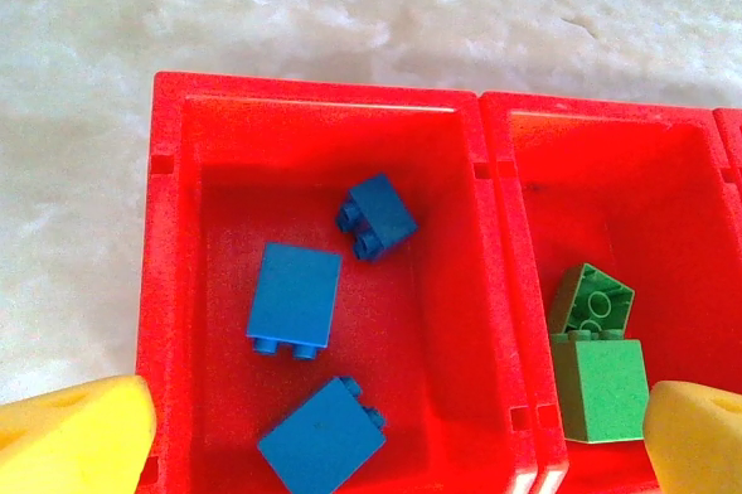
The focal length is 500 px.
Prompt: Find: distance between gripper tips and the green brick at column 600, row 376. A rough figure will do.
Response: 13cm.

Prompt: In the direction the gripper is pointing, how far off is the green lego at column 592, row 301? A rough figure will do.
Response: 14cm.

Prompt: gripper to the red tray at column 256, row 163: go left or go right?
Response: Left.

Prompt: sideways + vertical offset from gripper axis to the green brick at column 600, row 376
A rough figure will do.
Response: 8cm to the right, 7cm down.

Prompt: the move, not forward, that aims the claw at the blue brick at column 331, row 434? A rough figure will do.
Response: 3cm to the left, 8cm down.

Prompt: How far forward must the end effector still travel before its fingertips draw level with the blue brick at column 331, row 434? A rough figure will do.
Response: 6cm.

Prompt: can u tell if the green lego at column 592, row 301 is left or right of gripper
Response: Right.

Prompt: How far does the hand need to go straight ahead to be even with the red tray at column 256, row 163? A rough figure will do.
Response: 13cm.

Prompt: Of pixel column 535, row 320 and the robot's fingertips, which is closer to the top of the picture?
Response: Pixel column 535, row 320.

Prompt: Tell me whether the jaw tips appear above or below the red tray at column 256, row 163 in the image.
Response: Below.

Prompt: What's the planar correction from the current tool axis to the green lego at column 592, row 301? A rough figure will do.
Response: 10cm to the right, 8cm down.

